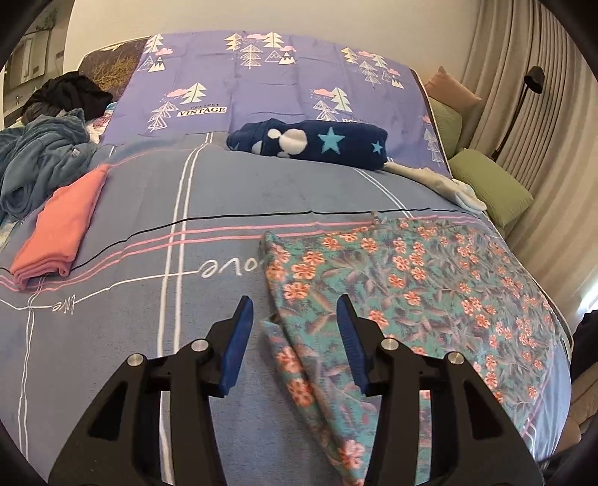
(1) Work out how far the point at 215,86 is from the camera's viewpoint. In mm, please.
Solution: Depth: 698mm.
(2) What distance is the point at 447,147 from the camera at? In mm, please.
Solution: Depth: 1114mm.
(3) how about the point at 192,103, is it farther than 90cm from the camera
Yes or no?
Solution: no
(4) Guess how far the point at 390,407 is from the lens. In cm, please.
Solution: It's roughly 4.8cm from the lens.
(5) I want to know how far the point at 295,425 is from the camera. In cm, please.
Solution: Looks like 10.3cm.
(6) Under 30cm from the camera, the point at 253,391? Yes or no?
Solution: yes
